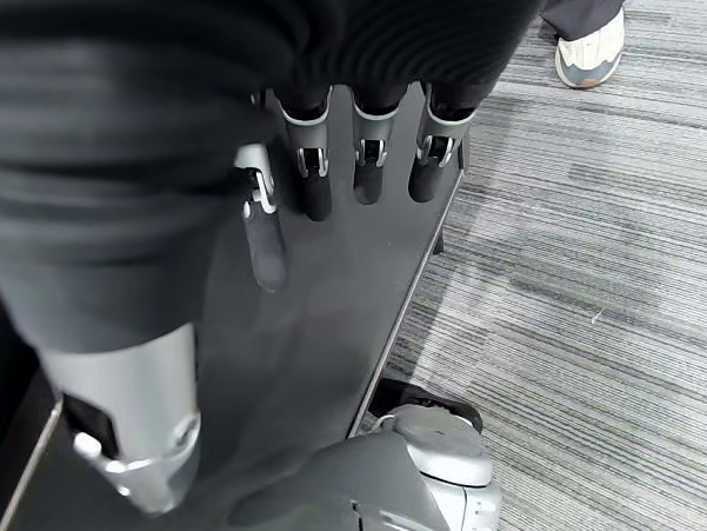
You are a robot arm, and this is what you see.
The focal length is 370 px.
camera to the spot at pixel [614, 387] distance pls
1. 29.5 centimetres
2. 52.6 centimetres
2
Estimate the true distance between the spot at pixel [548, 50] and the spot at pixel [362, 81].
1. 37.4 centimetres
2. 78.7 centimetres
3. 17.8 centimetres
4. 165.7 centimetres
2
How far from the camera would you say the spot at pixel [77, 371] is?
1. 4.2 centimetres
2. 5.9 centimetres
2
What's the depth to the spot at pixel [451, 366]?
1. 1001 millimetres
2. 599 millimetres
2
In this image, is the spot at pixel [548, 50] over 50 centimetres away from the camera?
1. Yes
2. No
1
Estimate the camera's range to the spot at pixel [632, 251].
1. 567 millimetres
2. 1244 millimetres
1
